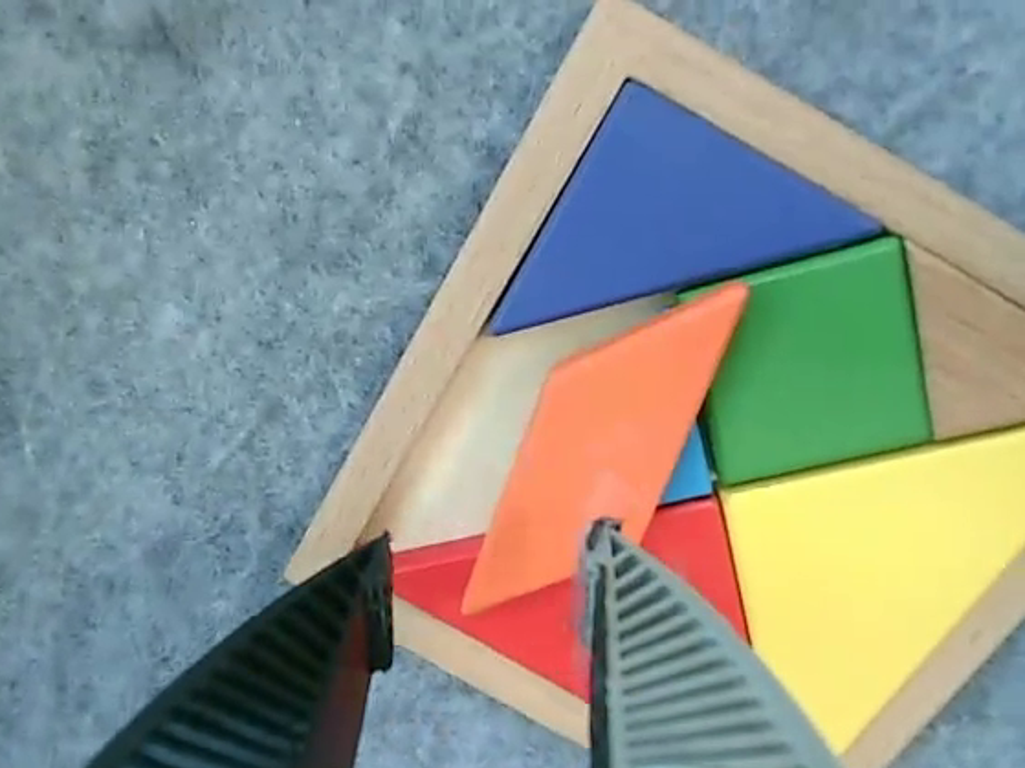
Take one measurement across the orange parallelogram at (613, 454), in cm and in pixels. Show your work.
Physical size: about 2.6 cm
Endpoints: (531, 419), (669, 479)
Apparent size = sqrt((669 - 531)^2 + (479 - 419)^2) = 150 px
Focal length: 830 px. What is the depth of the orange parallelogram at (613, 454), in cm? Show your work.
Distance from the camera = focal length * physical size / apparent size = 830 * 2.6 / 150 = 14.4 cm
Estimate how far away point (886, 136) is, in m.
0.14
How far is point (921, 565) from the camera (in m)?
0.15
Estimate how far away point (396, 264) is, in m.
0.15
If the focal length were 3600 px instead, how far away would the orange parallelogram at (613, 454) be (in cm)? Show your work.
Distance from the camera = focal length * physical size / apparent size = 3600 * 2.6 / 150 = 62.4 cm
